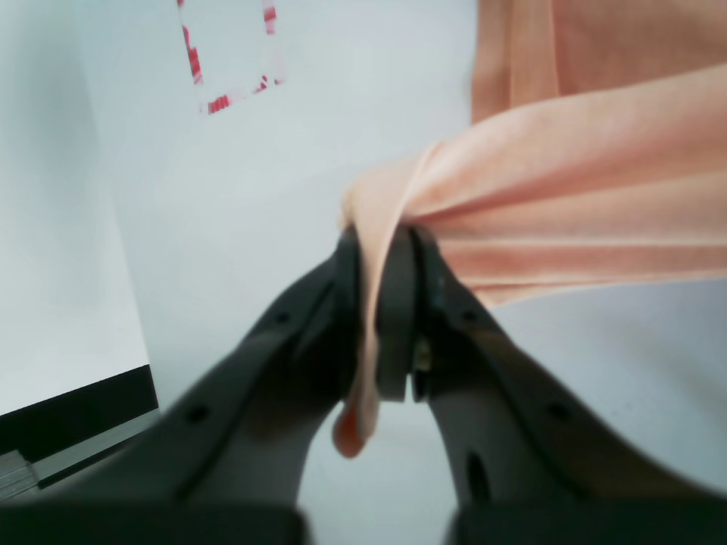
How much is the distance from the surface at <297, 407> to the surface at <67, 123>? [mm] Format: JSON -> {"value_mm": 519}
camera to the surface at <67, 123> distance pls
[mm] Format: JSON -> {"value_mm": 458}
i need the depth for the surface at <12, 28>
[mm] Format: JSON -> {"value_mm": 417}
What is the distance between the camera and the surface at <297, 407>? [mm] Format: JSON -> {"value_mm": 84}
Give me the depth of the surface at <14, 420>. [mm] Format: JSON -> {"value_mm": 850}
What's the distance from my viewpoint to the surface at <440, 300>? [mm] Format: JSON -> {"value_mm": 91}
